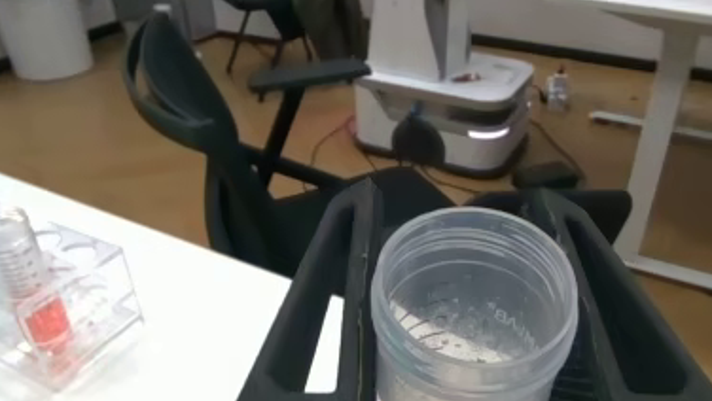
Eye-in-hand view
At what distance from the camera does pixel column 603, row 184 appear? Report lengths in m. No need to be exact.
2.0 meters.
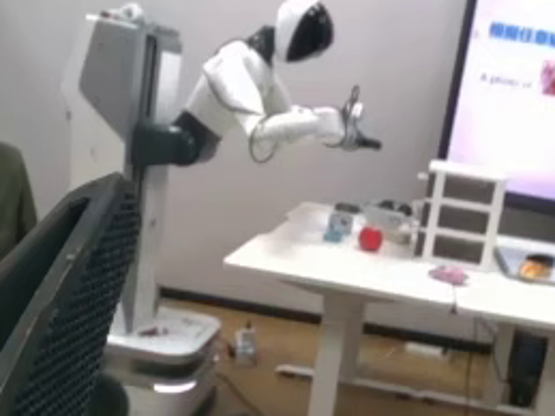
At what distance from the camera does pixel column 50, row 31 appear? Report lengths in m. No need to be exact.
3.6 meters.
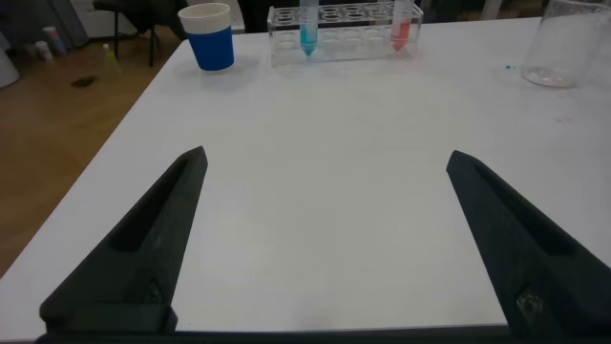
At what distance from the camera does pixel column 55, row 46 appear? Report lengths in m. No need to be exact.
2.5 meters.
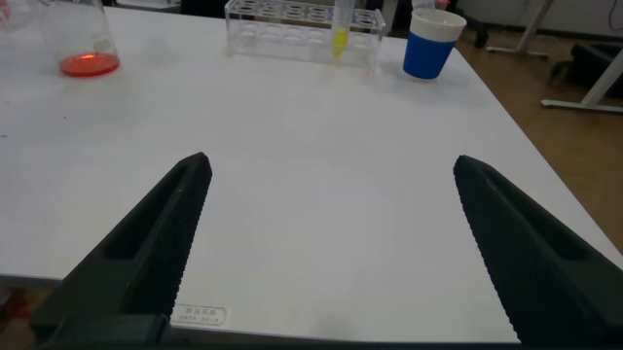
At what distance from the camera does pixel column 376, row 320 appear? Report lengths in m. No need to be exact.
0.2 meters.
